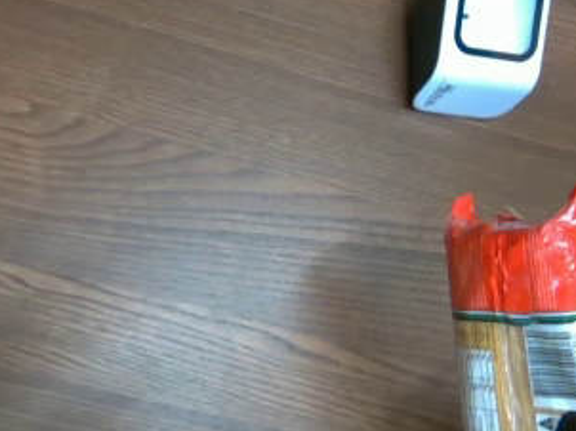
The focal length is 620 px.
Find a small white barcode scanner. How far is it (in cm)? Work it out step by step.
Pixel: (481, 6)
Edges: (411, 17), (545, 34)
Span in the image = √((545 - 411)² + (34 - 17)²) = 135 px
Real span ≈ 10.6 cm
Distance = focal length · real span / span in the image = 620 · 10.6 / 135 = 48.7 cm
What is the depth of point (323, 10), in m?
0.54
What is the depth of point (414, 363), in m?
0.48
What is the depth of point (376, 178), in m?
0.51
